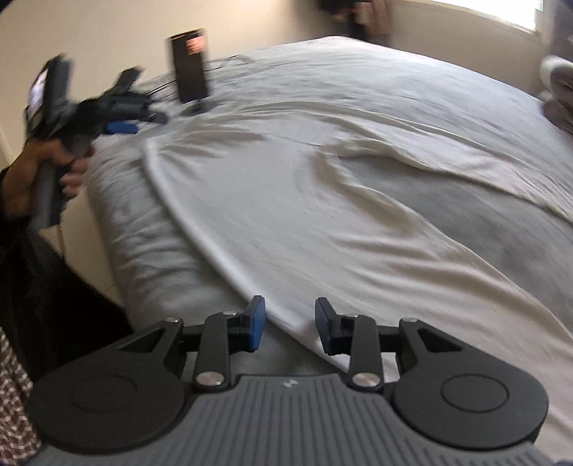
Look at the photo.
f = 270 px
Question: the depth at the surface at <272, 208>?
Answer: 24.9 cm

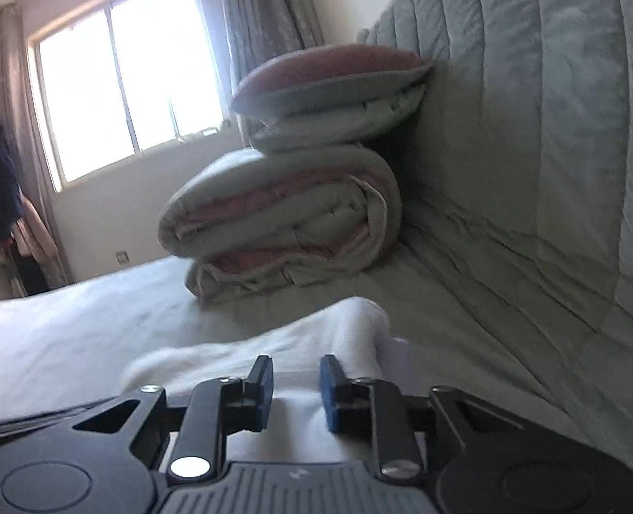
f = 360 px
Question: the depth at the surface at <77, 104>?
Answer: 204.0 cm

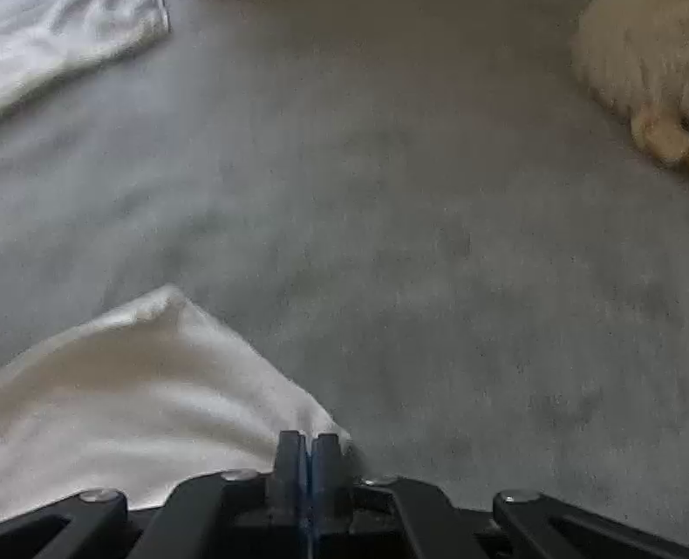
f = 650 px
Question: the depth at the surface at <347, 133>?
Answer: 25.3 cm

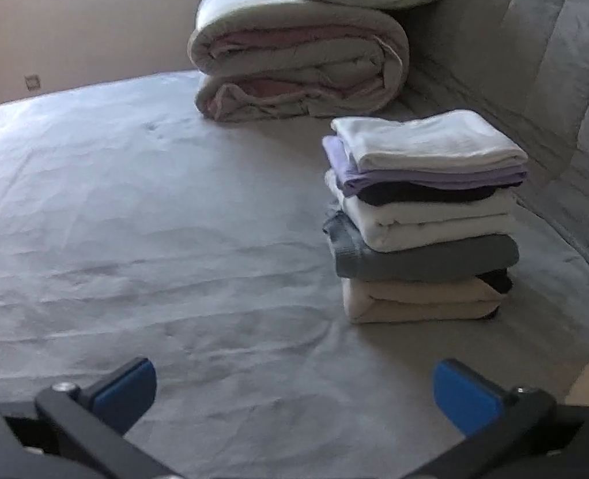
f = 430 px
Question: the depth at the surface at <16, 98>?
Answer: 208.2 cm

